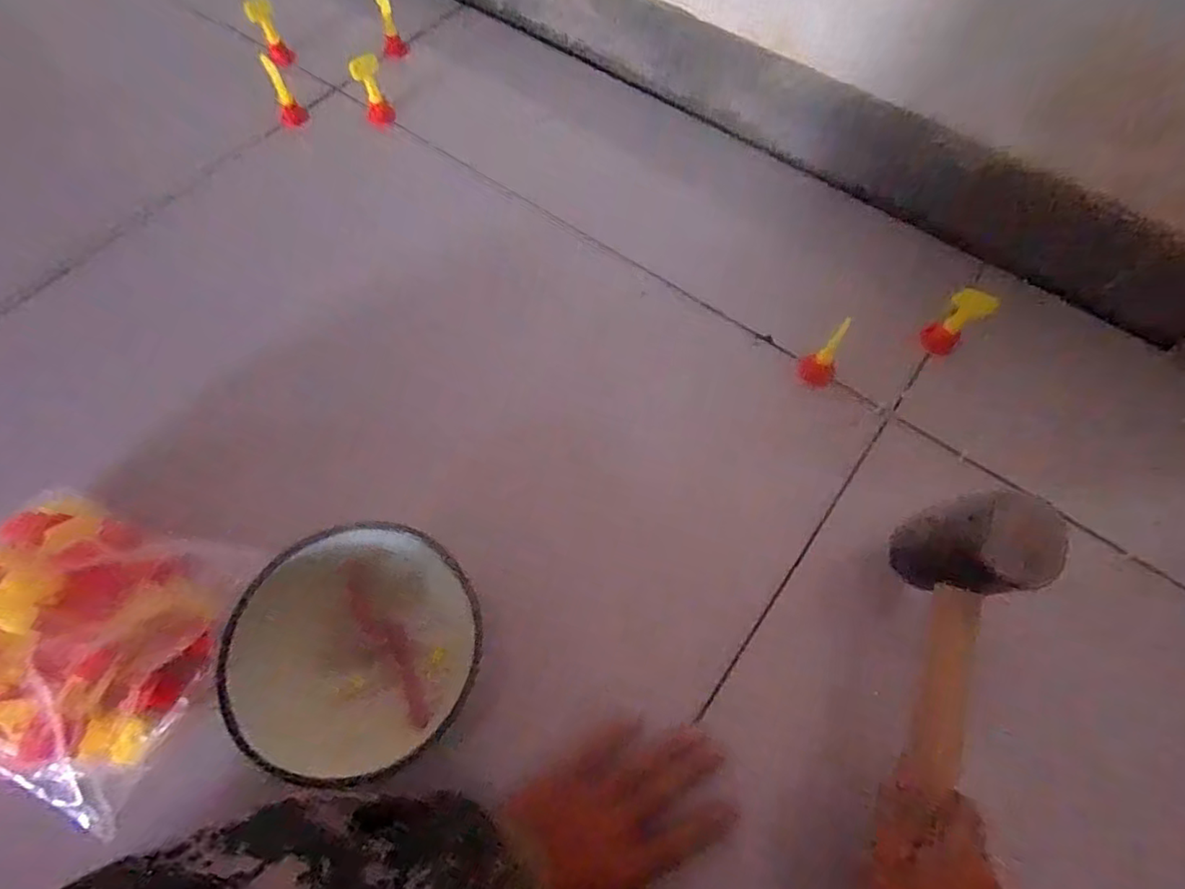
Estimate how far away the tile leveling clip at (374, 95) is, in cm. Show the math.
Endpoints: (359, 55), (383, 125)
True size ≈ 9.3 cm
Size in the image = √((383 − 359)² + (125 − 55)²) = 74 px
Focal length ≈ 580 px
Distance = focal length × true size / size in the image = 580 × 9.3 / 74 = 72.9 cm
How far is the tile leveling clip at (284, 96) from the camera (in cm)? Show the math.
Endpoints: (258, 56), (303, 125)
True size ≈ 10.4 cm
Size in the image = √((303 − 258)² + (125 − 56)²) = 82 px
Distance = focal length × true size / size in the image = 580 × 10.4 / 82 = 73.6 cm
